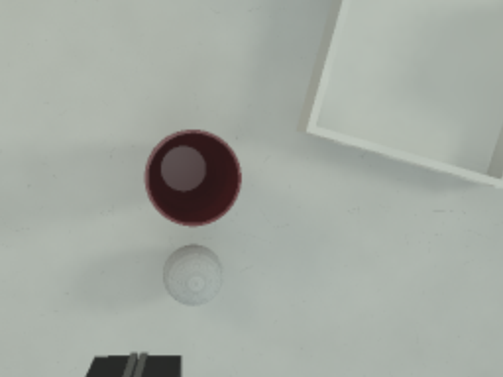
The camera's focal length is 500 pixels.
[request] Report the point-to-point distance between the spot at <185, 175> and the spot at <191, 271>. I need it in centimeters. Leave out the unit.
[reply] 6.6
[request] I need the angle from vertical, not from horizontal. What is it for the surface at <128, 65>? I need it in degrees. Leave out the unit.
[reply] 90
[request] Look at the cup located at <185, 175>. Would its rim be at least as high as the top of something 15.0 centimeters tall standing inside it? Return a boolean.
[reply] False
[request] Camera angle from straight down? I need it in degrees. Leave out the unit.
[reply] 14
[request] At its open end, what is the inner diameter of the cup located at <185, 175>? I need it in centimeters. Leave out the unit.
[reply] 4.7
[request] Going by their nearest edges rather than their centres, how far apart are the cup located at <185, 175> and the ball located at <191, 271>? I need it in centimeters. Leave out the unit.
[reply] 2.7
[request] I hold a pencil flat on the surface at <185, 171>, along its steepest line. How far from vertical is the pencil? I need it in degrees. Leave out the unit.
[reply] 90
